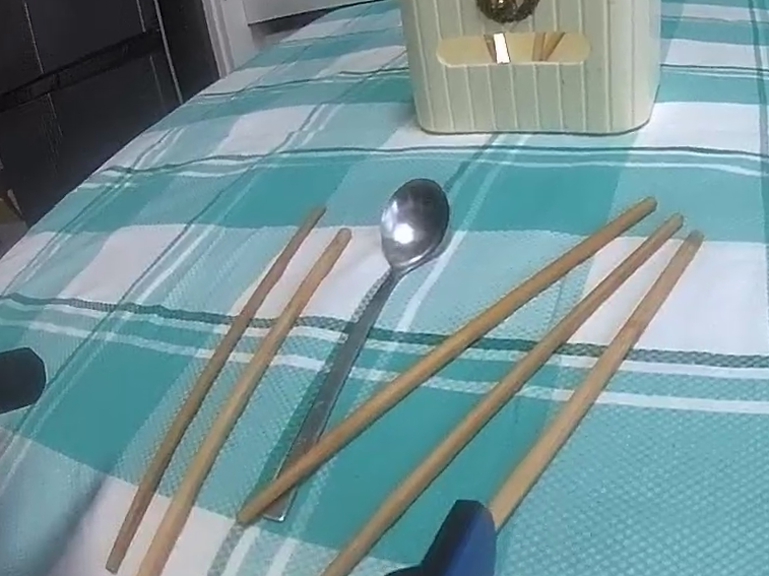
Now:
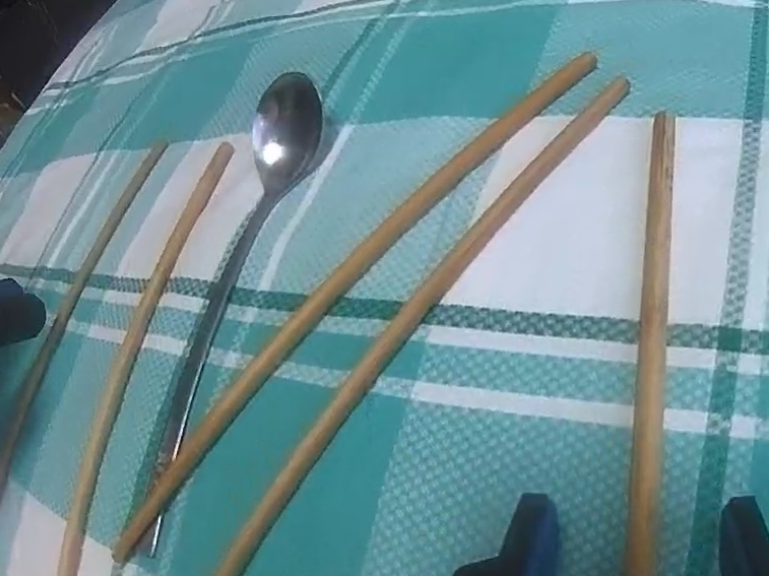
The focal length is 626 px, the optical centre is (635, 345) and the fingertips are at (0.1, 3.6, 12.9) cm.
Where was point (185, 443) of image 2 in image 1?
[328, 432]
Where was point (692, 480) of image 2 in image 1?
out of view
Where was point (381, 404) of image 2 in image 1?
[527, 403]
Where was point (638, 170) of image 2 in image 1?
[697, 270]
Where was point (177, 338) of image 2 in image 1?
[314, 358]
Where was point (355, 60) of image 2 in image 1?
[456, 187]
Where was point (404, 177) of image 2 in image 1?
[519, 266]
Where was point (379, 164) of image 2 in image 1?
[494, 258]
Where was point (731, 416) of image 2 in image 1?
out of view
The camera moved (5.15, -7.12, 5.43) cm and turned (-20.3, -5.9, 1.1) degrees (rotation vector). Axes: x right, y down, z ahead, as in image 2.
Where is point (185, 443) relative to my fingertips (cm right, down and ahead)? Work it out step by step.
In image 1: (328, 432)
Lens distortion: significant, but it mostly cancels in the depth
With the camera's turn undone = (328, 432) rotated by (20.3, 5.9, -1.1) degrees = (401, 214)
Shift in y = 214 - 443 = -229 px
Pixels from centre = 214 - 345 = -131 px
Depth = (focal length * move down - pixels from centre * move ahead) / shift = (626 * (-7.12) - (-131) * 5.43) / (-229) = (-4457.12 - (-711.33)) / (-229) = -3745.79 / (-229) = 16.4 cm
Right of the camera: about -14.7 cm
Down from the camera: about 3.2 cm
From the fingertips = (right, down, depth) - fingertips = (-14.7, 3.2, 16.4) - (0.1, 3.6, 12.9) = (-14.8, -0.4, 3.5) cm
Would closing now pinch that exact spot? no
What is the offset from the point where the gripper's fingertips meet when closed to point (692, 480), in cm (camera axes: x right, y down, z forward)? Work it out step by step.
In image 1: out of view, so can't triangulate
Estimated depth: about 14.0 cm
Right of the camera = (x - centre x) * depth / focal length = (692 - 635) * 14.0 / 626 = 1.3 cm
Down from the camera = (y - centre y) * depth / focal length = (480 - 345) * 14.0 / 626 = 3.0 cm
From the fingertips = (right, down, depth) - fingertips = (1.3, 3.0, 14.0) - (0.1, 3.6, 12.9) = (1.2, -0.6, 1.1) cm
Would closing now pinch that exact spot? maybe
